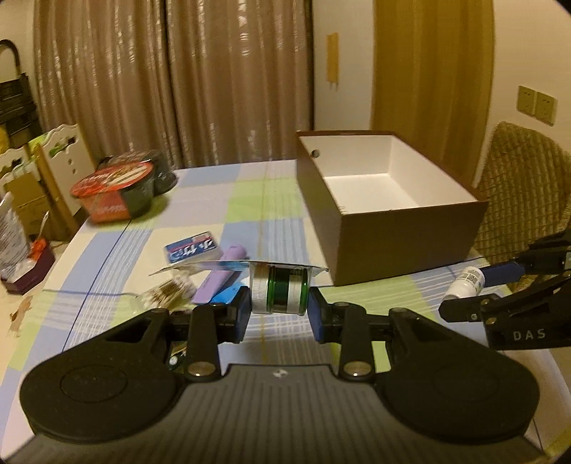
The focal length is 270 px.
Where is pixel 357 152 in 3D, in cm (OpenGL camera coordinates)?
(18.3, 17.9, -59.7)

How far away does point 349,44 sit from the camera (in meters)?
0.75

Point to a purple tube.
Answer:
[223, 273]

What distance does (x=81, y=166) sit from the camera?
100.6cm

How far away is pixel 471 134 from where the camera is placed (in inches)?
29.46

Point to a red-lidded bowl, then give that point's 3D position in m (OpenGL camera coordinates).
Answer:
(114,193), at (-0.324, 0.068, -0.445)

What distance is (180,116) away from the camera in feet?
4.52

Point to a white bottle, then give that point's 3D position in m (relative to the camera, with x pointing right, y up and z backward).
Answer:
(468,282), at (0.150, -0.044, -0.171)

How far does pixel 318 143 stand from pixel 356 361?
1.854 ft

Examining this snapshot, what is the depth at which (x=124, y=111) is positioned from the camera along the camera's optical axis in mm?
1290

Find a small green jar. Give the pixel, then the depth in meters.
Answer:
(280, 295), 0.144 meters

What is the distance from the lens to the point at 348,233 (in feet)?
0.99

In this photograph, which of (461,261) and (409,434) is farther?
(461,261)

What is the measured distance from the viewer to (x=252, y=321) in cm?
31.4

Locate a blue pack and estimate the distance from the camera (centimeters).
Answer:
[192, 250], 38.6 centimeters

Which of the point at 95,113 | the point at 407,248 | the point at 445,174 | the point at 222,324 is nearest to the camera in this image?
the point at 222,324

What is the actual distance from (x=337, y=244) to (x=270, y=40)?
138.3 centimetres

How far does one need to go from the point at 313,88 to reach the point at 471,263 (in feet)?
4.33

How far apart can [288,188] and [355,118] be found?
45.5cm

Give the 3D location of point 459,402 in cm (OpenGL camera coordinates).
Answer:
(4.0, -3.9, -4.0)

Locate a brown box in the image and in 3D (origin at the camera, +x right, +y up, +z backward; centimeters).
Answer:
(400,236), at (15.2, -1.0, -31.3)

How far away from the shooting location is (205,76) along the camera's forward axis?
1.28m

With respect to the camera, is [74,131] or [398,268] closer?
[398,268]
